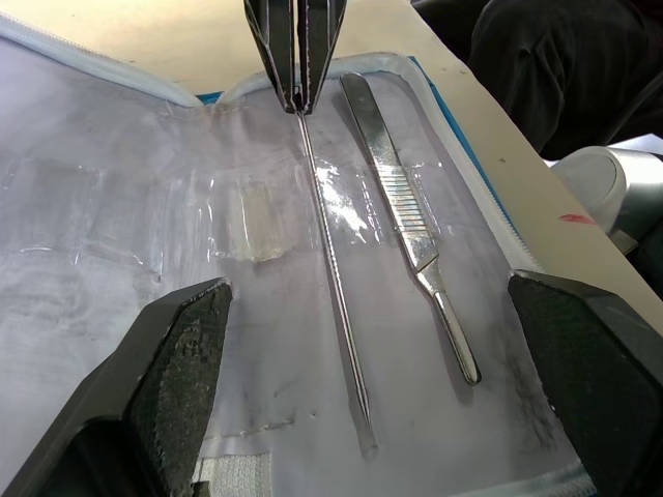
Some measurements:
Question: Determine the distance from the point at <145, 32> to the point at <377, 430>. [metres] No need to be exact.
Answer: A string stretched from the point at <145, 32> to the point at <377, 430> would measure 0.28 m.

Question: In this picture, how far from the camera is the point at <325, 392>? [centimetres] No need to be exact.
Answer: The z-distance from the camera to the point at <325, 392> is 9 cm.

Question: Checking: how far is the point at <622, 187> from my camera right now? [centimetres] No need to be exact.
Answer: In camera coordinates, the point at <622, 187> has a depth of 30 cm.

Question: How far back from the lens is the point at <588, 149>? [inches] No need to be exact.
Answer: Measured from the camera, the point at <588, 149> is 13 in away.

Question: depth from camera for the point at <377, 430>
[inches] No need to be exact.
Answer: The depth of the point at <377, 430> is 3 in.

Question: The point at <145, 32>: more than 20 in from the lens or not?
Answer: Nope.

